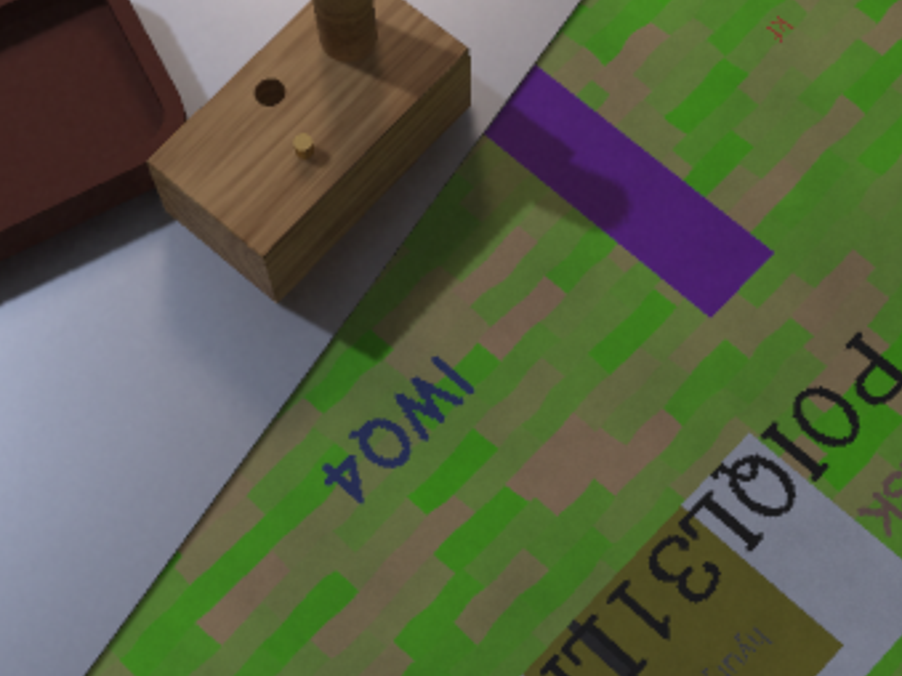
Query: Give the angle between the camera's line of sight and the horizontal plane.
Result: approx. 69°
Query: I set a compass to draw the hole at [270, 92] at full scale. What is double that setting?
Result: approx. 1 centimeter
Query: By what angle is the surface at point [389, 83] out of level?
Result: approx. 0°
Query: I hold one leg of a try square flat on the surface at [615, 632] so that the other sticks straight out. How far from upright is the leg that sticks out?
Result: approx. 0°
